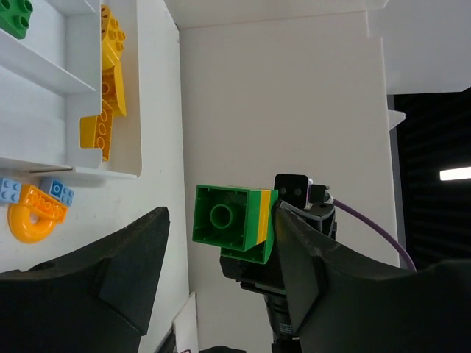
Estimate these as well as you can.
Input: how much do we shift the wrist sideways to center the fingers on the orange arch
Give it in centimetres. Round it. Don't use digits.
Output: left: sixteen centimetres
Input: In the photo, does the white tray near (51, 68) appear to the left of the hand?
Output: yes
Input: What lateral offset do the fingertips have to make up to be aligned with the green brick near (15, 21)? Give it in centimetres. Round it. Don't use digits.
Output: left: sixteen centimetres
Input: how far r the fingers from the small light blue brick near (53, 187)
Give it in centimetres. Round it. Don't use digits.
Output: eighteen centimetres
